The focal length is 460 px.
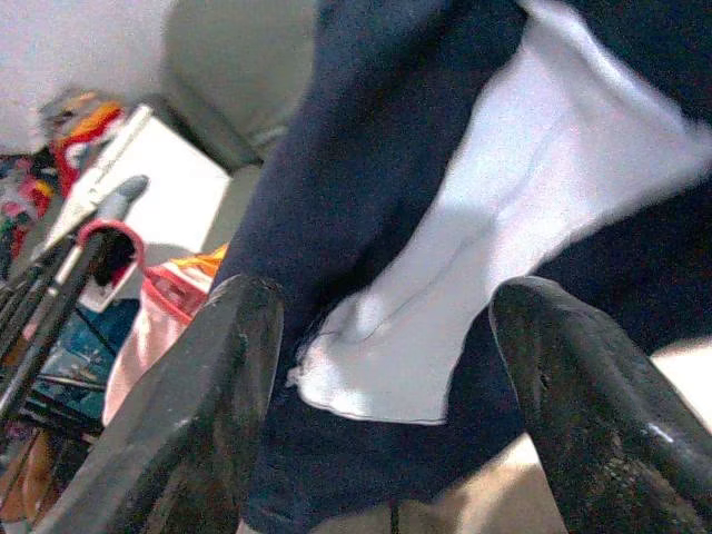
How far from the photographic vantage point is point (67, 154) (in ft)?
4.169

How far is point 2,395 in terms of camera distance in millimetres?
311

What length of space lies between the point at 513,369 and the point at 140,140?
113.6 centimetres

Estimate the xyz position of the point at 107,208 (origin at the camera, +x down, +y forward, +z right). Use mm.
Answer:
(-56, 433, -243)

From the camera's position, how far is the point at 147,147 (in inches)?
41.32

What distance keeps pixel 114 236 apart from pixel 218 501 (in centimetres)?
44.2

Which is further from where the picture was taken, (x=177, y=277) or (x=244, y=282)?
(x=177, y=277)

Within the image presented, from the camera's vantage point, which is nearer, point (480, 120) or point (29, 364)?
point (480, 120)

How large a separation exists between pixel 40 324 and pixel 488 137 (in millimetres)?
365

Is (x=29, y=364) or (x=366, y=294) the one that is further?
(x=29, y=364)

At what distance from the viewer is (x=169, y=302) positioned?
0.468 meters

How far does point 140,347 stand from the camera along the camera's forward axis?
0.485 metres

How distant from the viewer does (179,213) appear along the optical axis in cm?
102.7

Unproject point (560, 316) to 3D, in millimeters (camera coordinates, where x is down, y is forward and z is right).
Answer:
(9, 77, 35)

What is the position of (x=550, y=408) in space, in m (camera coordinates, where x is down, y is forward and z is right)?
(0.024, 0.076, 0.032)

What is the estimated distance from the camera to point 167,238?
97.4cm

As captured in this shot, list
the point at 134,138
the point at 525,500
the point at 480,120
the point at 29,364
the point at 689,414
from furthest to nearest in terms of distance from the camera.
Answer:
the point at 134,138 → the point at 525,500 → the point at 29,364 → the point at 480,120 → the point at 689,414

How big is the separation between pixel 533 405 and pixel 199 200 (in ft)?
3.627

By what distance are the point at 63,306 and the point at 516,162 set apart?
37.1 centimetres

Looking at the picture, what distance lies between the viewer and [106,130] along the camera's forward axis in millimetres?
1274

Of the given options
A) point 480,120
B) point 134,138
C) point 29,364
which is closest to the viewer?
point 480,120

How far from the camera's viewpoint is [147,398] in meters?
0.060

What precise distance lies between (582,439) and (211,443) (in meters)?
0.054
